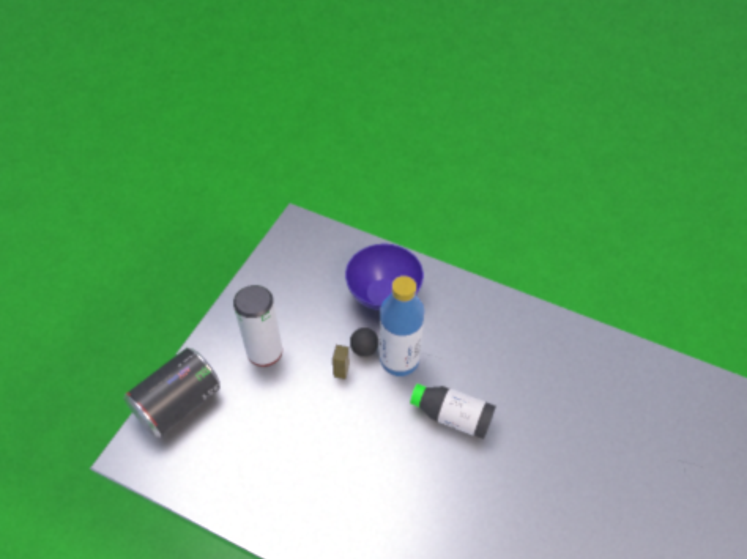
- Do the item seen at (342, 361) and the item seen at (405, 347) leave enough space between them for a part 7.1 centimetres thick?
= nope
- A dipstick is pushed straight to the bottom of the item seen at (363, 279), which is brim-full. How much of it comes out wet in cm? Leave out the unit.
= 4.7
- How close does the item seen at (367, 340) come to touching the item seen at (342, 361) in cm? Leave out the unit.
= 1.2
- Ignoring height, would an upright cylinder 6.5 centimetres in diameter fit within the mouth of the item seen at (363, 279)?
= yep
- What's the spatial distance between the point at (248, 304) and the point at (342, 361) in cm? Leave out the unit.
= 15.2
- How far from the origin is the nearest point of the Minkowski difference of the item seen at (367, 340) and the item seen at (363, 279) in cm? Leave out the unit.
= 3.1
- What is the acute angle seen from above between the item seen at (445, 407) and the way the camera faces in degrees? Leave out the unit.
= 67
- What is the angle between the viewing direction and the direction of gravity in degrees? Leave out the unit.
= 37
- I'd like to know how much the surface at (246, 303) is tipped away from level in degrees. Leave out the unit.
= 2
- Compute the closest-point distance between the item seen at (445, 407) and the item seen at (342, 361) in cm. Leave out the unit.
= 10.1
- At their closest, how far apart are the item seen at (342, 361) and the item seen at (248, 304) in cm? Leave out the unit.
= 8.1
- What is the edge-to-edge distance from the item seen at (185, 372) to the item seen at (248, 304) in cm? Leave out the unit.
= 5.8
